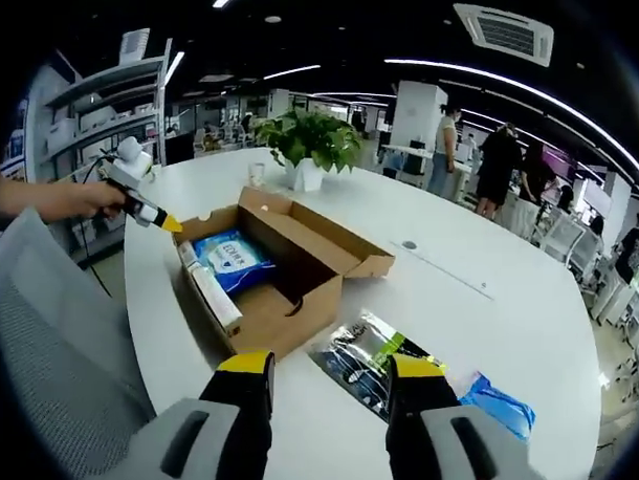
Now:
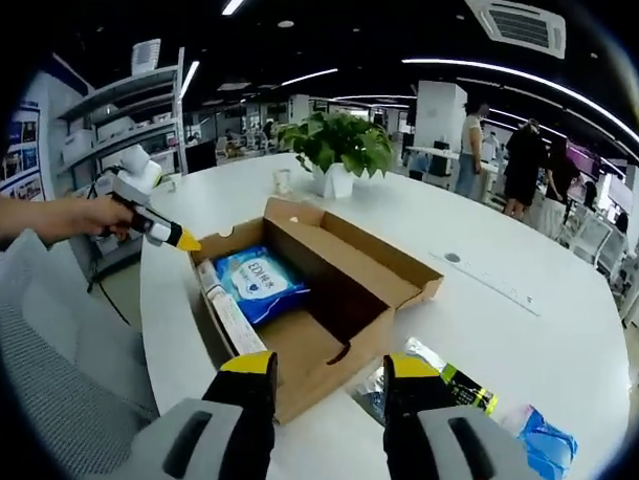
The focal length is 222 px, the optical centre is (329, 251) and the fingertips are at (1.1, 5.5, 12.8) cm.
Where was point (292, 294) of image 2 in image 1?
[259, 268]
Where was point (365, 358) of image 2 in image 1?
[320, 322]
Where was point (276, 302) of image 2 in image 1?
[245, 274]
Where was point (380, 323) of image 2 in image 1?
[331, 290]
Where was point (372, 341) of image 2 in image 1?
[325, 306]
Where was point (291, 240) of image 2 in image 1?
[262, 225]
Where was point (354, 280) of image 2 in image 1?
[315, 257]
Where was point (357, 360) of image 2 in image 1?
[312, 320]
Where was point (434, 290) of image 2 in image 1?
[385, 269]
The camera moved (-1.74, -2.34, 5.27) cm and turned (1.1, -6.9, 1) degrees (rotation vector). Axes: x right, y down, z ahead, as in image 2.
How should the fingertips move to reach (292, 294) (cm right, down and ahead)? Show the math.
Match in image 1: (259, 268)
Lens distortion: small
Without the rotation = (259, 268) rotated by (-1.1, 6.9, -1) degrees = (288, 273)
Shift in y = 273 − 294 = -21 px
Pixels from centre = 273 − 251 = 22 px
Depth = (focal length × move down − pixels from centre × move ahead) ÷ shift = (222 × (-2.34) − 22 × 5.27) ÷ (-21) = (-519.48 − 115.94) ÷ (-21) = -635.42 ÷ (-21) = 30.3 cm
Right of the camera ≈ -5.3 cm
Down from the camera ≈ 6.0 cm
From the fingertips = (right, down, depth) − fingertips = (-5.3, 6.0, 30.3) − (1.1, 5.5, 12.8) = (-6.4, 0.5, 17.5) cm
Between the fingers? no
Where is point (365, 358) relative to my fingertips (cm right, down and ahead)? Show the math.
Match in image 1: (320, 322)
Lens distortion: too large to triangulate
Depth ≈ 23.0 cm
Right of the camera ≈ 4.0 cm
Down from the camera ≈ 12.3 cm
From the fingertips = (right, down, depth) − fingertips = (4.0, 12.3, 23.0) − (1.1, 5.5, 12.8) = (2.9, 6.8, 10.2) cm
Between the fingers? no
